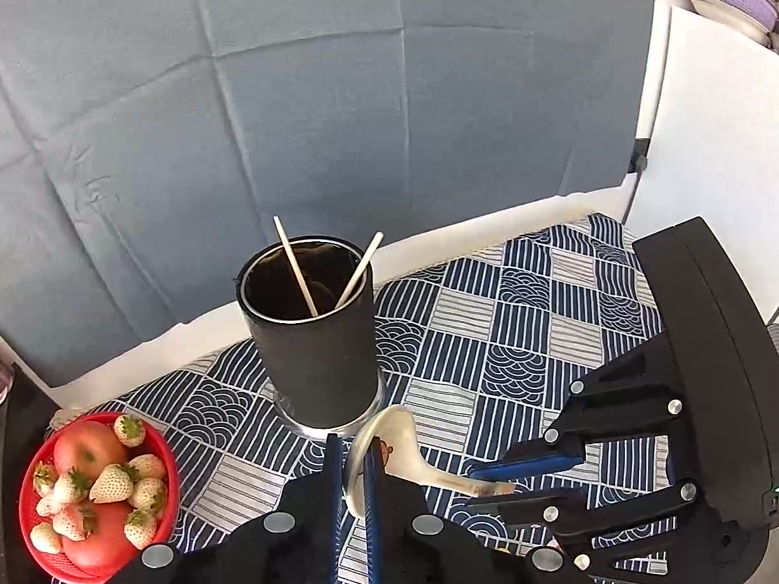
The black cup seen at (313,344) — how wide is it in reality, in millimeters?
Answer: 96 millimeters
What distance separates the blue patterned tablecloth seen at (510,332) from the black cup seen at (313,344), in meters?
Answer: 0.273 meters
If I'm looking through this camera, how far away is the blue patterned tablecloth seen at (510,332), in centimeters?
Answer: 44.0 centimeters
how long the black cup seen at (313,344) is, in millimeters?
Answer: 178 millimeters
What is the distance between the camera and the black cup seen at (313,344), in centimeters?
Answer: 27.6 centimeters
